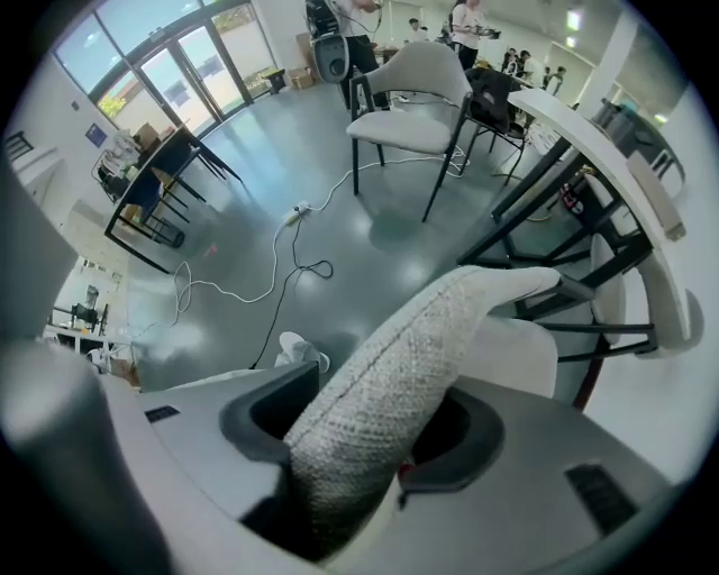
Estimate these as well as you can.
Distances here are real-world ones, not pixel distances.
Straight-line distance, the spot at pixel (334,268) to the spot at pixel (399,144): 64.0 centimeters.
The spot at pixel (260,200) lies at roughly 110.1 centimeters from the camera.
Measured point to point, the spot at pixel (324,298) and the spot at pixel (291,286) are 20.4 centimeters apart.
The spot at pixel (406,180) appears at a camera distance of 99.7 centimeters.
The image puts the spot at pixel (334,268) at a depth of 88.1 centimeters.
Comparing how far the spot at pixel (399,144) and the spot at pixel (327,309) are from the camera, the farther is the spot at pixel (327,309).
